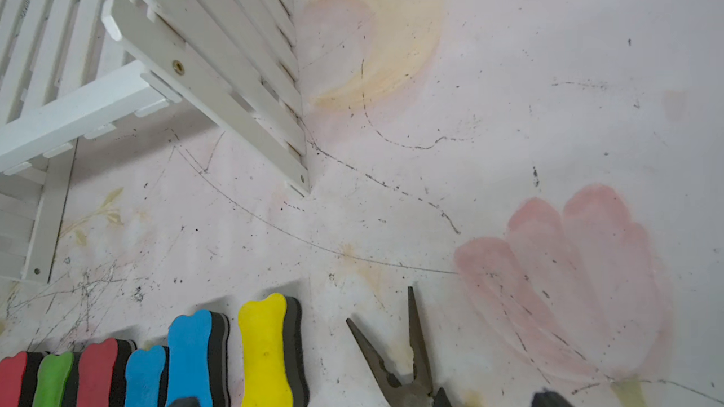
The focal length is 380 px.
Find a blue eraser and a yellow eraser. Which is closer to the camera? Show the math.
Blue eraser: at (199, 331), depth ≈ 26.6 cm
Yellow eraser: at (274, 393), depth ≈ 22.9 cm
Comparison: 22.9 < 26.6
Closer to the camera: yellow eraser
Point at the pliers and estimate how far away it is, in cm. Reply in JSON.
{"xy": [413, 397], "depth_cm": 21.0}
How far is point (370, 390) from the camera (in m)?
0.230
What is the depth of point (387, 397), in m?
0.215
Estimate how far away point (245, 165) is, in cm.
33.0
